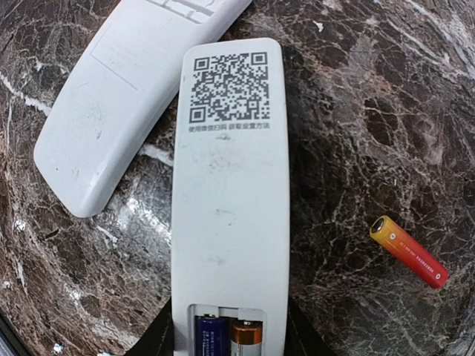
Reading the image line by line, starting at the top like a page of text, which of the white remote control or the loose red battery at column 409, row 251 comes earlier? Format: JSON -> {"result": "the white remote control"}
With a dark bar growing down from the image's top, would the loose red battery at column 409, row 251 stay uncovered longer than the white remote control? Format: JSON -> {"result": "yes"}
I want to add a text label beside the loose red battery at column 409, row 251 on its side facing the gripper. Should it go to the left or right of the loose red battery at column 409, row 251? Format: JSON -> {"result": "left"}
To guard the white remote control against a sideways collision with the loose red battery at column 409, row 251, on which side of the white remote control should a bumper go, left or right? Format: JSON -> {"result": "right"}
